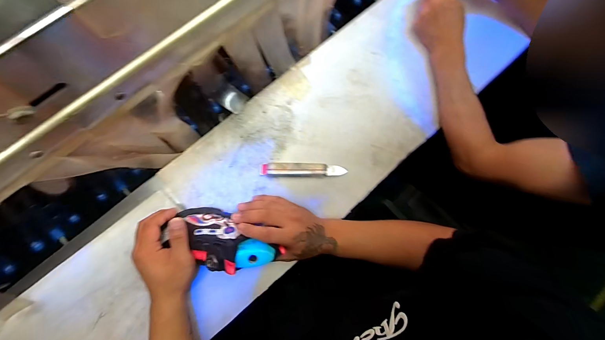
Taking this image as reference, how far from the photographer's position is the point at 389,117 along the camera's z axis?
0.55 meters

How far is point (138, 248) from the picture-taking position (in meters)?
0.39

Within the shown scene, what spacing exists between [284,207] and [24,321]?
47.9 cm

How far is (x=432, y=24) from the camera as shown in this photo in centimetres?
52.8

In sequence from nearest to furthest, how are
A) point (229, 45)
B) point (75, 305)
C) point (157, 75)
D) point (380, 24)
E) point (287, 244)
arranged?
point (157, 75)
point (229, 45)
point (287, 244)
point (75, 305)
point (380, 24)

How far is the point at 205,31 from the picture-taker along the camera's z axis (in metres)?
0.30

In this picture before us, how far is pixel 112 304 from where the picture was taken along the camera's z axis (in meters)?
0.46

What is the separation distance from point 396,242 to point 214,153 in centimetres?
37.0

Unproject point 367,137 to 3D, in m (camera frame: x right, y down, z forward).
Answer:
(0.137, -0.069, 0.549)

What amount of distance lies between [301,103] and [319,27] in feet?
0.49

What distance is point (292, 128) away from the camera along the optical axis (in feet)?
1.73

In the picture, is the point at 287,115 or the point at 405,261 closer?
the point at 405,261

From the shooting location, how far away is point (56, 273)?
0.45 m

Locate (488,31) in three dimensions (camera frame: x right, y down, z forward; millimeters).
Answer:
(450, -336, 636)

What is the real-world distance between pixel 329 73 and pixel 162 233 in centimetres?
43.3

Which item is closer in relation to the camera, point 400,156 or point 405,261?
point 405,261

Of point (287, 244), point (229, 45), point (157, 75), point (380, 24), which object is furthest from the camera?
point (380, 24)

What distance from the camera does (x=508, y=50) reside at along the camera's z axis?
1.932 ft

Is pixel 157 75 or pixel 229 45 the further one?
pixel 229 45

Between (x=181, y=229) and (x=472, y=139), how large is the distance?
1.726 ft

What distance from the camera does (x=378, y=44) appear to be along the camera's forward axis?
1.852ft

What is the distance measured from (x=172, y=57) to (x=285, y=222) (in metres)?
0.27

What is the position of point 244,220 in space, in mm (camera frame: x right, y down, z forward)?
(-92, 79, 413)
